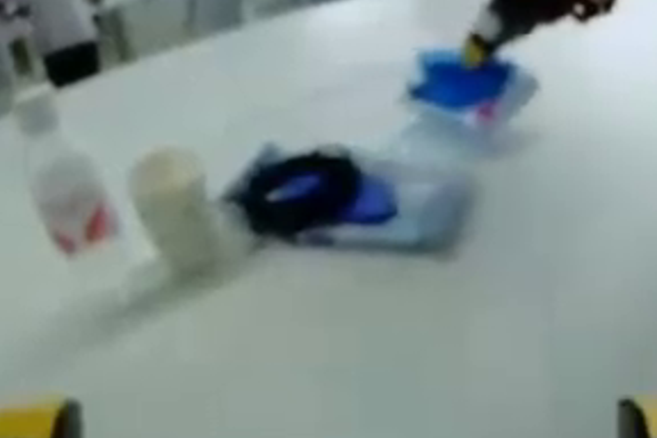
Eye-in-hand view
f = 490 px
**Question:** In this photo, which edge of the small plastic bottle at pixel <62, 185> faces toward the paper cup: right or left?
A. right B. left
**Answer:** A

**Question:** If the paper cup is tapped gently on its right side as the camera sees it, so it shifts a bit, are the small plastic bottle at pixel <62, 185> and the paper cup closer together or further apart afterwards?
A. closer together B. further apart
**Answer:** A

